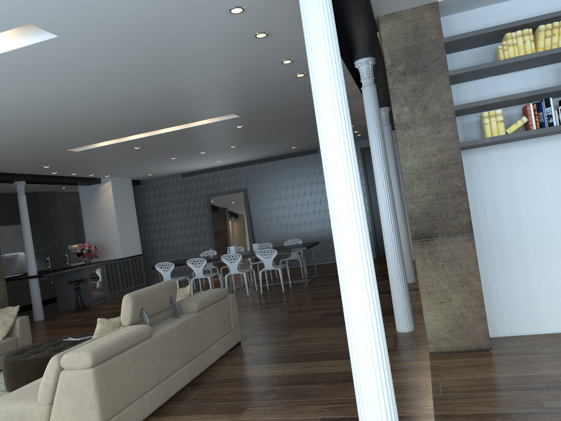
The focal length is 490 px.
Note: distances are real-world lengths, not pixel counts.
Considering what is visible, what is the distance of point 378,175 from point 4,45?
141 inches

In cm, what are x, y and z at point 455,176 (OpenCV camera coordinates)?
(149, -29, 413)

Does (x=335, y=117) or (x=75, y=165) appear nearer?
(x=335, y=117)

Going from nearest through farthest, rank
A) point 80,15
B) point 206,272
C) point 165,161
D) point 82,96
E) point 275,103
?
point 80,15, point 82,96, point 275,103, point 165,161, point 206,272

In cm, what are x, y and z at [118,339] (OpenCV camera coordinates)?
(-117, 93, 348)

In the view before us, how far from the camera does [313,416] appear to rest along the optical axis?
3321 millimetres

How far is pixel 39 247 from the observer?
1294cm

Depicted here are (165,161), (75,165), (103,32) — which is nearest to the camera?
(103,32)

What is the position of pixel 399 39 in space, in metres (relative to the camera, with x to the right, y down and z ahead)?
(1.03, -1.49, 4.23)

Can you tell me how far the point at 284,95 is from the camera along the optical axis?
6.58 metres

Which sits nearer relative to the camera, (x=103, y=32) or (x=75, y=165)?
(x=103, y=32)

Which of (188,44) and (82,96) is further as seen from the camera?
(82,96)

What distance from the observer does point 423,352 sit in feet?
14.3

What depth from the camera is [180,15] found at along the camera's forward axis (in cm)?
367

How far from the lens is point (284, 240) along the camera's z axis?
1297 centimetres

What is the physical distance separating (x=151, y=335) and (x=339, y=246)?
2.28 meters

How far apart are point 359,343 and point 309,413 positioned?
4.63 ft

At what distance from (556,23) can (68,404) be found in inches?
182

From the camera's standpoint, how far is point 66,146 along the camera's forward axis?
7.72 meters

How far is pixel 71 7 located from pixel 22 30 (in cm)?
78

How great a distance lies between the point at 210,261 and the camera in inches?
391

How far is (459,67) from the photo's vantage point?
4.48 meters

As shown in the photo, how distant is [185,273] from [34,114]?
8620mm
